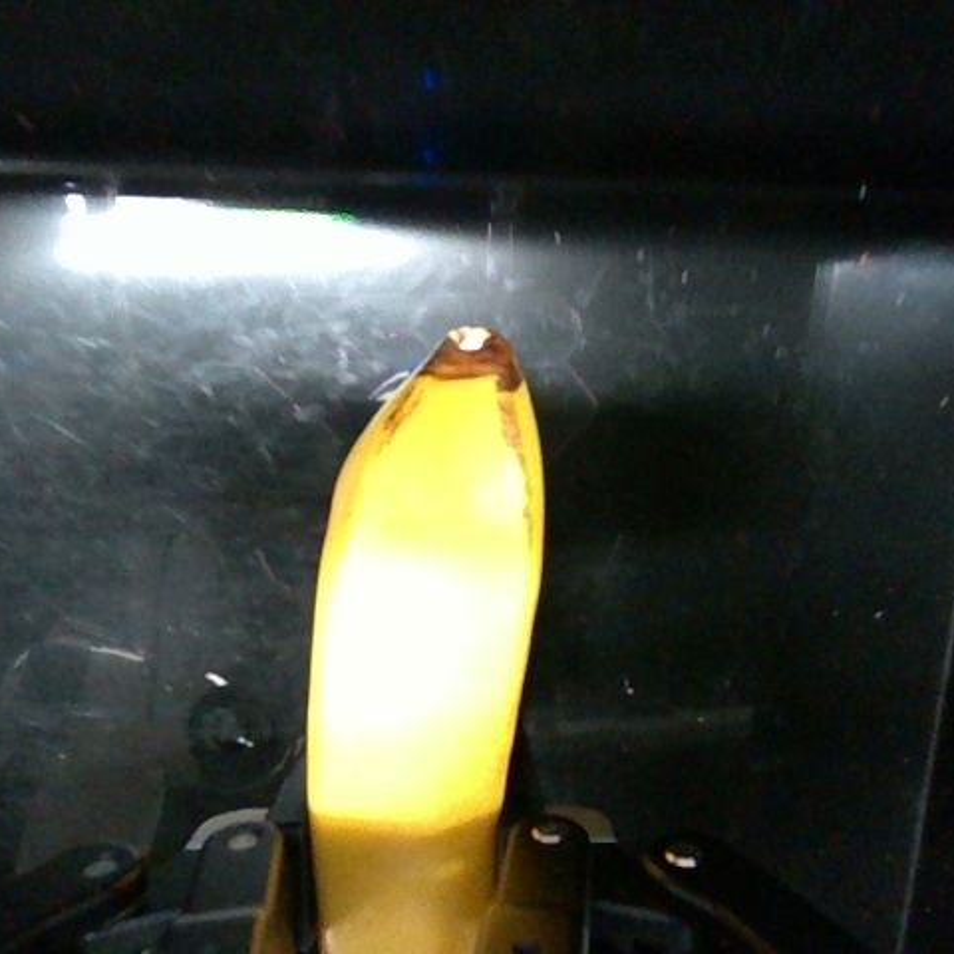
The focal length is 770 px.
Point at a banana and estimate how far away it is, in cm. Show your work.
Position in the image: (430, 571)
Opposite edges: (315, 629), (524, 655)
Apparent span = sqrt((524 - 315)^2 + (655 - 629)^2) = 211 px
Real span: about 3.1 cm
Distance from the camera = focal length * real span / apparent span = 770 * 3.1 / 211 = 11.3 cm
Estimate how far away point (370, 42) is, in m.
0.114
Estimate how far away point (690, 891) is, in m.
0.101
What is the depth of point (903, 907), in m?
0.174
